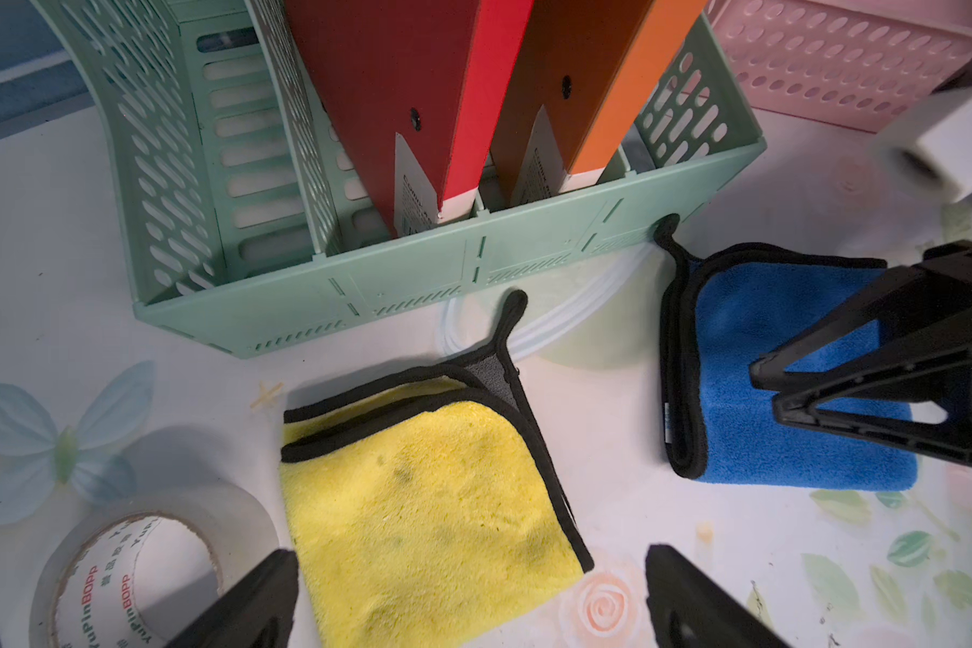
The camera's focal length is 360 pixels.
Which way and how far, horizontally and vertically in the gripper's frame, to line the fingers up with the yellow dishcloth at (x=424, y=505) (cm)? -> 2.9 cm left, 8.9 cm down
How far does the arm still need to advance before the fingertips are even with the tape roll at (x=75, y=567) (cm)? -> 4.9 cm
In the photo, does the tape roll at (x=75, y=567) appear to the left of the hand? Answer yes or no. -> yes
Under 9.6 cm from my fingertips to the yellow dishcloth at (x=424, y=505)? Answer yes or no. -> no
